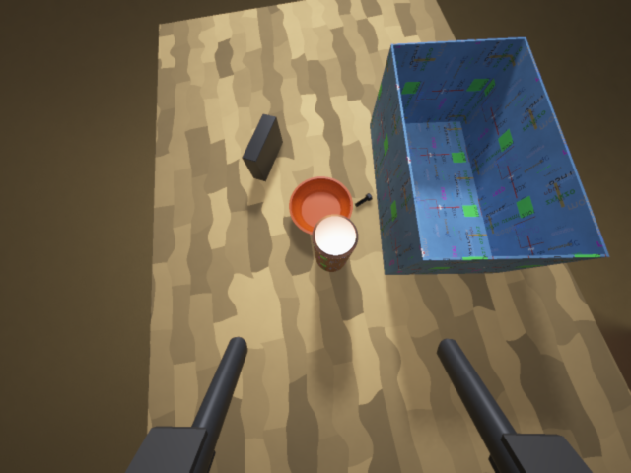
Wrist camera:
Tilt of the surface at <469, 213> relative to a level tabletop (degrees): 0 deg
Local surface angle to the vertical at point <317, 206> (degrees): 90 deg
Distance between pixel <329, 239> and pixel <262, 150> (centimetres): 22 centimetres
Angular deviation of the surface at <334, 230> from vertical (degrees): 90 deg
